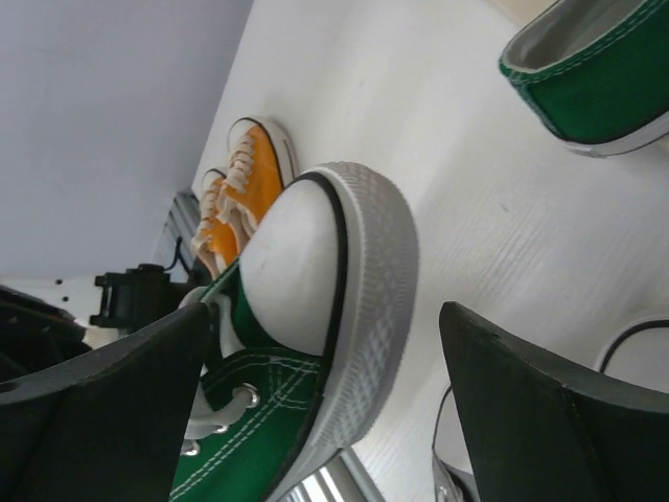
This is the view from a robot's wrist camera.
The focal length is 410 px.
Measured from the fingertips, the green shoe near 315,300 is 3 cm away.
